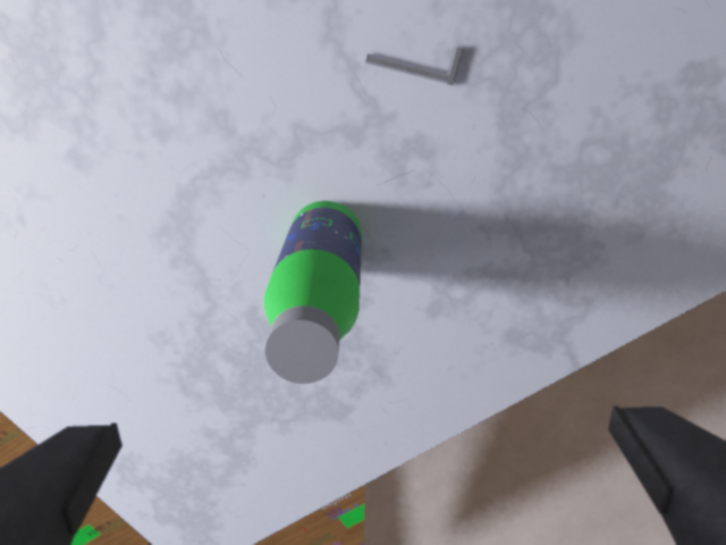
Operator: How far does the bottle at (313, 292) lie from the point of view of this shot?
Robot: ~25.0 cm
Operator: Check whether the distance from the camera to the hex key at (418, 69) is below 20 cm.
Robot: No
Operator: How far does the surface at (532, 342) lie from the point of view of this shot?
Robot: ~39.5 cm
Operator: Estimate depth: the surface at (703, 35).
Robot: ~31.8 cm
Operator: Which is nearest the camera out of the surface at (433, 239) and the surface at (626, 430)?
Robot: The surface at (626, 430)
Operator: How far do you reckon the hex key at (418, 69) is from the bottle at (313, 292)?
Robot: ~15.1 cm
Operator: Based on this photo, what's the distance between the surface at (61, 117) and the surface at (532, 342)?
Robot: ~33.1 cm
